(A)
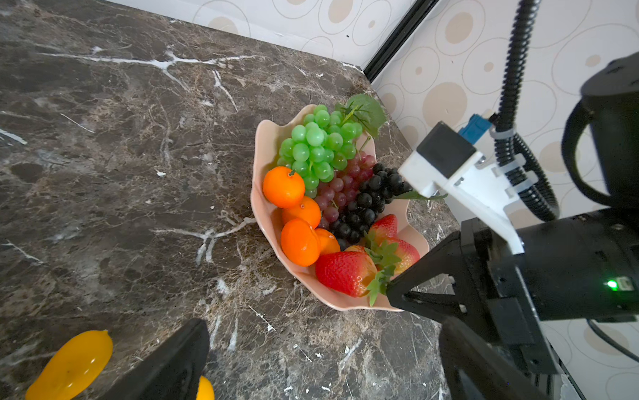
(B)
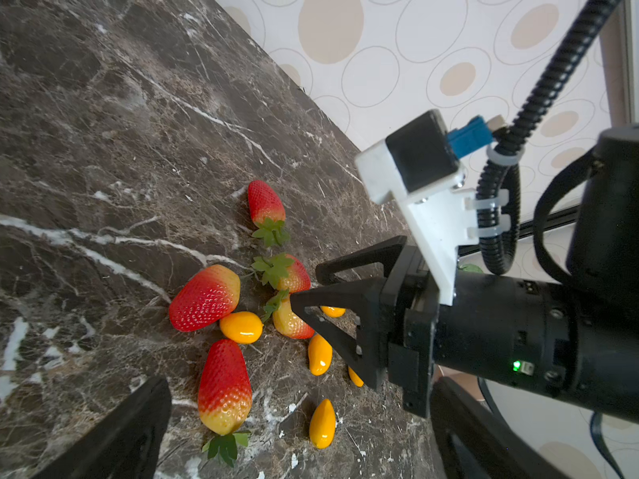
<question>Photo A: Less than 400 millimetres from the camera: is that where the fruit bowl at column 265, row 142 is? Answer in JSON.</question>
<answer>{"value": true}</answer>
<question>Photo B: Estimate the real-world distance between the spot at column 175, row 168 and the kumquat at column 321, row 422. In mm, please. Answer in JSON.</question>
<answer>{"value_mm": 268}</answer>
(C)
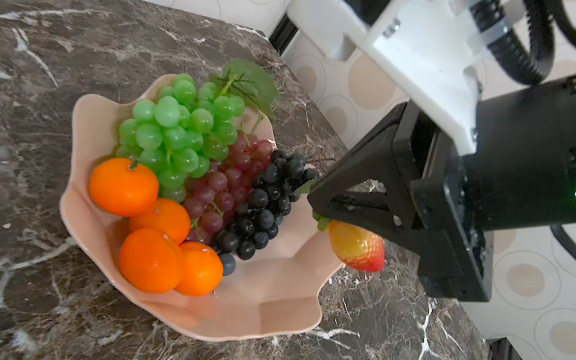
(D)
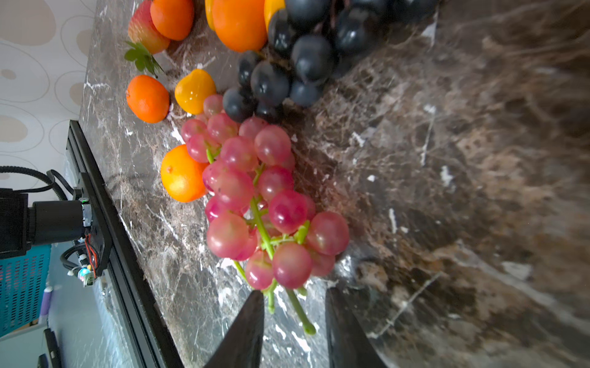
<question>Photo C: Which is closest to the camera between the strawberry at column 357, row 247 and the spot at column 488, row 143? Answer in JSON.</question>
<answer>{"value": "spot at column 488, row 143"}</answer>
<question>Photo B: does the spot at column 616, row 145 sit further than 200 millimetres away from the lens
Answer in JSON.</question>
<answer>{"value": false}</answer>
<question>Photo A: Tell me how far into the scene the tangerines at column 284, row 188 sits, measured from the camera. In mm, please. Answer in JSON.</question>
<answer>{"value_mm": 233}</answer>
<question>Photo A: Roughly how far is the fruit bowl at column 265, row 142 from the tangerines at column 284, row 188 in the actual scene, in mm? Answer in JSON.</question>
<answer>{"value_mm": 58}</answer>
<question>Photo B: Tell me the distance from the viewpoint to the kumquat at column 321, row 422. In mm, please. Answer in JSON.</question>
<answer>{"value_mm": 256}</answer>
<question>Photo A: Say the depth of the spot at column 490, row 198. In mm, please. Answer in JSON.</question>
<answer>{"value_mm": 165}</answer>
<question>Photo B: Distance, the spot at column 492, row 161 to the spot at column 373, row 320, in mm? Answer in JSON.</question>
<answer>{"value_mm": 97}</answer>
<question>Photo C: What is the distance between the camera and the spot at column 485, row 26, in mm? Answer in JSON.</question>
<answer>{"value_mm": 121}</answer>
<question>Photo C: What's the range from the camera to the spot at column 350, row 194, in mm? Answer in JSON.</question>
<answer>{"value_mm": 208}</answer>
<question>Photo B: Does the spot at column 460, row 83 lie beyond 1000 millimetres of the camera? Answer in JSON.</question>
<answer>{"value": false}</answer>
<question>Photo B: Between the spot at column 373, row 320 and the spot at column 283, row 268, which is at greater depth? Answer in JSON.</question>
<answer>{"value": "spot at column 283, row 268"}</answer>
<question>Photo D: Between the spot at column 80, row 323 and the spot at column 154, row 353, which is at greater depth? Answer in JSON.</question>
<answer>{"value": "spot at column 80, row 323"}</answer>
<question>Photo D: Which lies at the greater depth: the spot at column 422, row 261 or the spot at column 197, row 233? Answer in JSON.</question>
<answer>{"value": "spot at column 197, row 233"}</answer>
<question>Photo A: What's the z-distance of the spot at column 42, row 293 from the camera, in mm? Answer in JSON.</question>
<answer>{"value_mm": 166}</answer>
